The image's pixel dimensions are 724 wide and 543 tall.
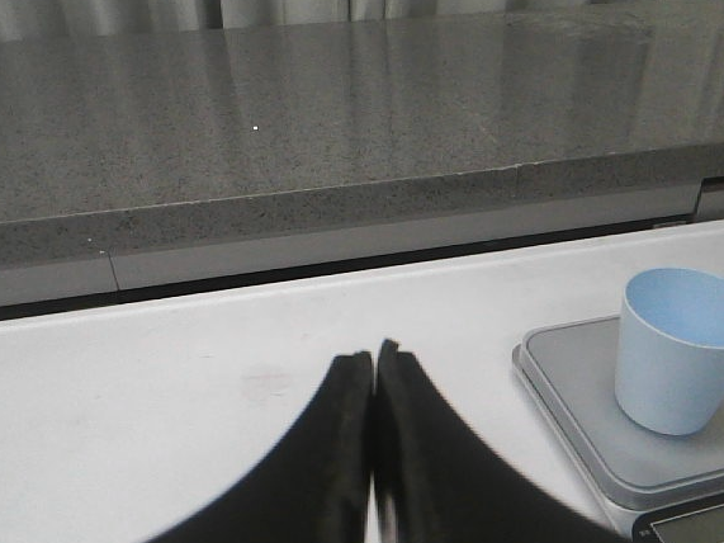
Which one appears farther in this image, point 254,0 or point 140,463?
point 254,0

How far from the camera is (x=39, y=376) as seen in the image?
49.7 cm

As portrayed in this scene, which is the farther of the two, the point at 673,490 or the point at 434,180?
the point at 434,180

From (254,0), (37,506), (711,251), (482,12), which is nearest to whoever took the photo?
(37,506)

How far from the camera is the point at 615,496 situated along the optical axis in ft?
1.205

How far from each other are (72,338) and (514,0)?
98.3 centimetres

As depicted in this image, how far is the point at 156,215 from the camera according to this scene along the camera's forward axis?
526 mm

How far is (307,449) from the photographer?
0.275 feet

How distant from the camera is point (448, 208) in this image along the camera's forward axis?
0.578 m

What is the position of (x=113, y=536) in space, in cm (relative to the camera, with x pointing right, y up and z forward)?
(-14.8, -15.8, 38.3)

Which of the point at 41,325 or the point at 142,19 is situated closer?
the point at 41,325

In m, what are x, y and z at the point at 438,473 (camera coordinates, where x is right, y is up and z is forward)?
(0.009, -0.024, 0.076)

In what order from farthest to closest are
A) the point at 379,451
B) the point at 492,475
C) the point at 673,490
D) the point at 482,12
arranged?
the point at 482,12, the point at 673,490, the point at 379,451, the point at 492,475

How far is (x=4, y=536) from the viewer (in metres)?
0.385

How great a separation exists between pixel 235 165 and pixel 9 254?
20.1cm

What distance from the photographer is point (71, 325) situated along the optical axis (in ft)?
1.797

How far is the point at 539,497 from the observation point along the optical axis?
0.232 ft

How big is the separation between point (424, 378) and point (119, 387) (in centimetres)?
43.0

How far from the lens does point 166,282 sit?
57.5cm

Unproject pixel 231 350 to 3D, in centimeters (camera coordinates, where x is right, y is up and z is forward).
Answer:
(-10.7, -6.5, 51.5)

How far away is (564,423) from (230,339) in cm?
27.3

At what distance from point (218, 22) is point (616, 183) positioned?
75.0cm
